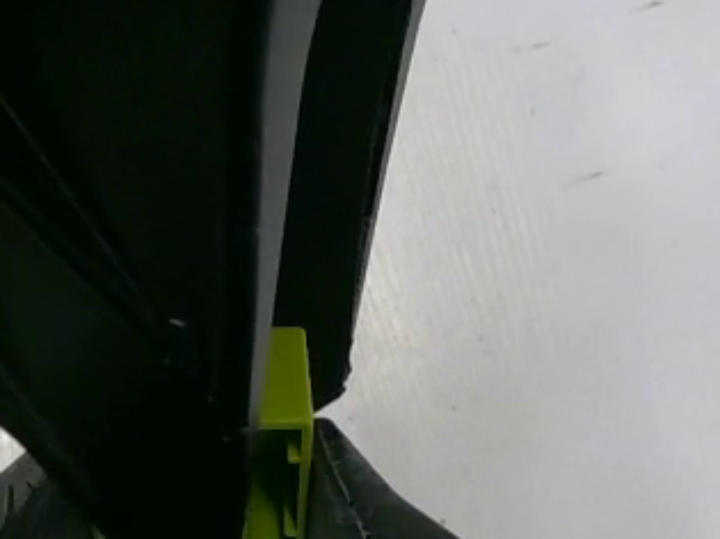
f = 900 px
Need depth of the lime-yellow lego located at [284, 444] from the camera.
12.8 centimetres
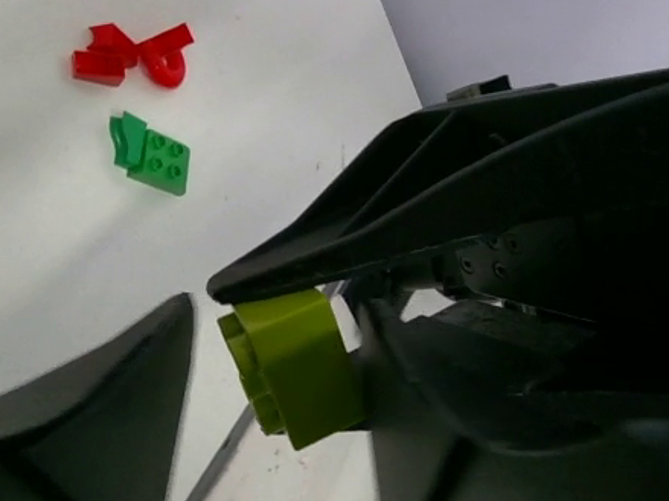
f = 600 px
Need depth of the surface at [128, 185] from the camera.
39.7 centimetres
